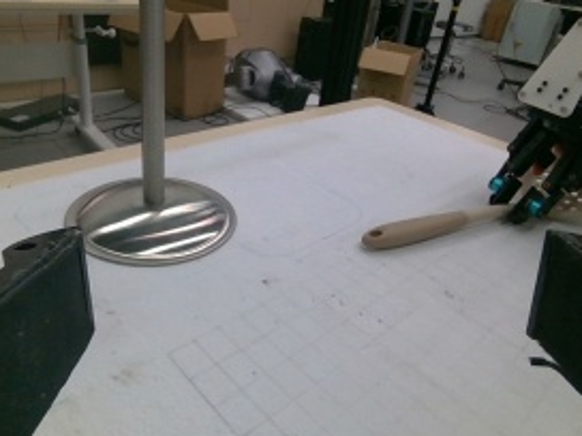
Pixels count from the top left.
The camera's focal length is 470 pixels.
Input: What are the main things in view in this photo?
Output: A white tabletop holds a metal stand and a utensil with a long handle, with robot grippers around it and cardboard boxes in the background.
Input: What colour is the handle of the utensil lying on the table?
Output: The handle is tan, or light brown.
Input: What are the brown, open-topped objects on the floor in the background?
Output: Cardboard boxes
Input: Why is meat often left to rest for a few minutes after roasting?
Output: Resting helps the meat keep more of its juices when it is cut.
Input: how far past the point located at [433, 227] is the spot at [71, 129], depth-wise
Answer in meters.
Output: 1.71 m
